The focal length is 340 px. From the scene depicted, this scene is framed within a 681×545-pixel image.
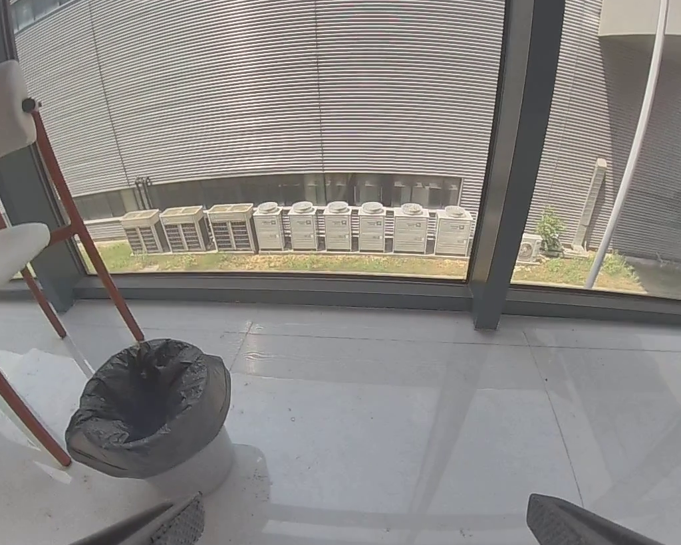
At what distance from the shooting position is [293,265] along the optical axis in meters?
1.104

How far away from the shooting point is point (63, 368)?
85.2cm

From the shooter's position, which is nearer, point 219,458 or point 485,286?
point 219,458

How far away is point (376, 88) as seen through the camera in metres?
0.817

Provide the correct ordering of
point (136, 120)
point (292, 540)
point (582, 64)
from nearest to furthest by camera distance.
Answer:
point (292, 540), point (582, 64), point (136, 120)

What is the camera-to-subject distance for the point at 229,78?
833 mm

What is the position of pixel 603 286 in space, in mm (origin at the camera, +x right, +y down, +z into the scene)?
(885, 17, 984)

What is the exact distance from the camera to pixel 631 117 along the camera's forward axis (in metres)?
0.727

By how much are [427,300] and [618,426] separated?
0.615 meters

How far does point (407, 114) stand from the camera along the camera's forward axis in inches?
33.09

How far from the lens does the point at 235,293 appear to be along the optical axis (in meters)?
1.071

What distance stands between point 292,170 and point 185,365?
0.615m

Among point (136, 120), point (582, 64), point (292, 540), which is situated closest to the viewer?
point (292, 540)

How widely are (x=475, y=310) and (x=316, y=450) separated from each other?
22.86 inches

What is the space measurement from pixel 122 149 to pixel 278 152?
50.3 cm

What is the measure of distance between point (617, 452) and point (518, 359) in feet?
1.121

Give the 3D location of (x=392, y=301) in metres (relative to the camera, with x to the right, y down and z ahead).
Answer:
(0.152, 0.083, 1.014)

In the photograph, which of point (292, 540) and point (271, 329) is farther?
point (271, 329)

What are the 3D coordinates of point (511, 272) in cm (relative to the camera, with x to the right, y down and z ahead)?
(43.2, -1.1, 82.4)

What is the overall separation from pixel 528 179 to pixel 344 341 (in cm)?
59.9

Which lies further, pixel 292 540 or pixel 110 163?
pixel 110 163

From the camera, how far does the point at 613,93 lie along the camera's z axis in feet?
2.325

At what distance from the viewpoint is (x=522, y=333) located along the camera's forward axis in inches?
35.65
